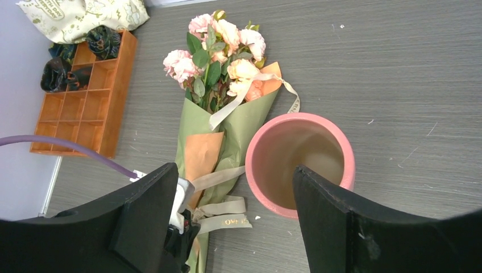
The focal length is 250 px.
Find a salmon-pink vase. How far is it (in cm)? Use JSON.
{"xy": [300, 139], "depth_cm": 23.6}
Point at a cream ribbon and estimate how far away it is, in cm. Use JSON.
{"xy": [218, 116], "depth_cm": 45.3}
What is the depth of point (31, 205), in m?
0.705
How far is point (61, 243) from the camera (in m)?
0.053
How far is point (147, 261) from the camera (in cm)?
10.3
